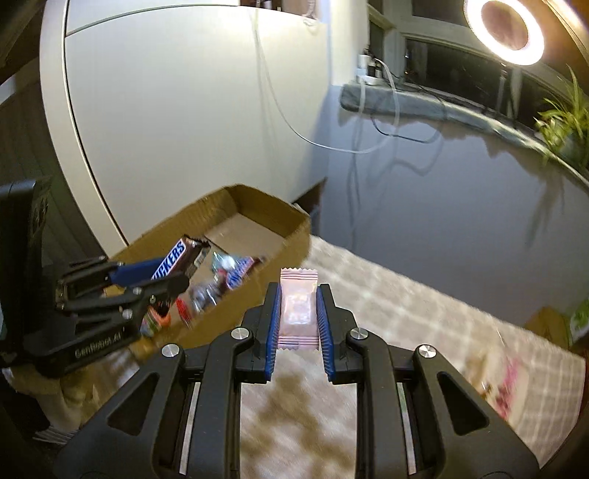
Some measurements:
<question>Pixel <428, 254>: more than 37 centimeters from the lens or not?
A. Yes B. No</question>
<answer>A. Yes</answer>
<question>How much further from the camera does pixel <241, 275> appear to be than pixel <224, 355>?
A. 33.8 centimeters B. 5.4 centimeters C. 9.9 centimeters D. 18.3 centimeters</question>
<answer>D. 18.3 centimeters</answer>
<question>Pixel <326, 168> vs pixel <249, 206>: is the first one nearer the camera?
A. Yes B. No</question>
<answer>B. No</answer>
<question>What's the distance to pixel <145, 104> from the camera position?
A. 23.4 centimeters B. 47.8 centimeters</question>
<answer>A. 23.4 centimeters</answer>
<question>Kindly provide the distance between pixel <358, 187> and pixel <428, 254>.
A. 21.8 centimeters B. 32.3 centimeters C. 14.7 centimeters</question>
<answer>B. 32.3 centimeters</answer>
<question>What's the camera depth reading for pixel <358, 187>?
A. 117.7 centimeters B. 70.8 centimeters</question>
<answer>B. 70.8 centimeters</answer>
